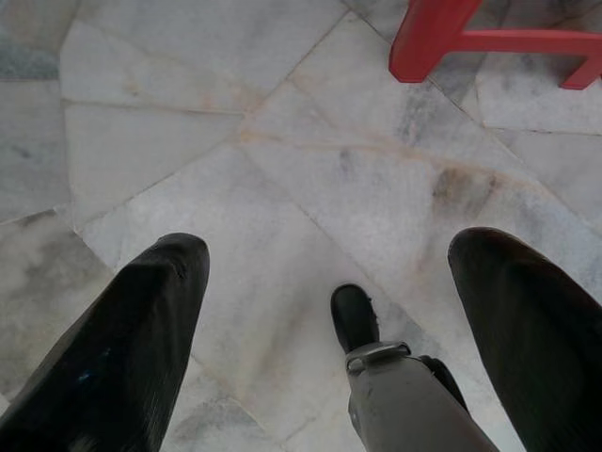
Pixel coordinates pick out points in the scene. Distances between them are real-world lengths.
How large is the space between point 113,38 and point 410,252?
0.66 m

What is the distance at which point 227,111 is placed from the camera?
2.237ft

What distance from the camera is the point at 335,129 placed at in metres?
0.67

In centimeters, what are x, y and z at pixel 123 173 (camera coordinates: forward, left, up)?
(68.8, 32.5, 9.6)

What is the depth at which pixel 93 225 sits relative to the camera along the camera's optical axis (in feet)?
2.26

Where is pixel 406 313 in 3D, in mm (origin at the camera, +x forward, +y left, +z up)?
(653, -173, -146)

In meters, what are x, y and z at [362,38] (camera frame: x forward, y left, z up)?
(0.672, -0.102, 0.331)

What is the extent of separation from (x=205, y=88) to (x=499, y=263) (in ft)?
2.27

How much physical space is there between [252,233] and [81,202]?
12.51 inches

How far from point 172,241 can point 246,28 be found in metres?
0.70

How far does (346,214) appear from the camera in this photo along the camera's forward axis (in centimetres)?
66.5

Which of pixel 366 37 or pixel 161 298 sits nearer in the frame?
pixel 161 298

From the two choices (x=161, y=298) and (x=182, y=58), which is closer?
(x=161, y=298)

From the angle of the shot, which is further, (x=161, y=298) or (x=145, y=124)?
(x=145, y=124)

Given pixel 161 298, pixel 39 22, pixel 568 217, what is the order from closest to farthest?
pixel 161 298, pixel 568 217, pixel 39 22

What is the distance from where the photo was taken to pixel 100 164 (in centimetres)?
69.2

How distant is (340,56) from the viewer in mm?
674

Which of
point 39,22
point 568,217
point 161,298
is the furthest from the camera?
point 39,22

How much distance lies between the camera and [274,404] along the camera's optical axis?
2.153ft

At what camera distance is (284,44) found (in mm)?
680

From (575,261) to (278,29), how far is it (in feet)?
2.13

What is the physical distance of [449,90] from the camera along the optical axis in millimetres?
662

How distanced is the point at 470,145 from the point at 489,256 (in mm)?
642
